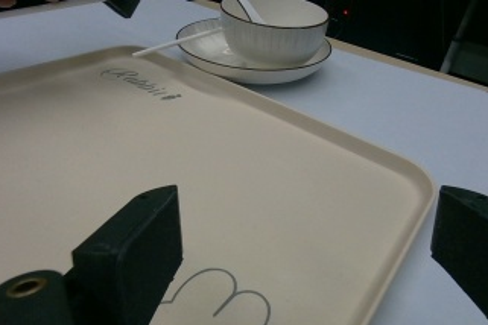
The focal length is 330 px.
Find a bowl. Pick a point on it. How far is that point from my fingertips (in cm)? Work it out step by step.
Where the fingertips would meet: pixel (305, 201), depth ≈ 11.2 cm
Bowl: pixel (280, 41), depth ≈ 32.9 cm
Ahead = object depth − fingertip depth = 32.9 − 11.2 = 21.7 cm
Right of the fingertips ≈ -0.8 cm
Down from the fingertips ≈ -14.6 cm
Total distance = √(ahead² + right² + down²) = √(21.7² + (-0.8)² + (-14.6)²) = 26.2 cm
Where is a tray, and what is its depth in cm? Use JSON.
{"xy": [95, 126], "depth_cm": 28.0}
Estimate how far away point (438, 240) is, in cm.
10.5
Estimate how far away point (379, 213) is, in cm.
22.9
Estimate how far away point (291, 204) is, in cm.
23.0
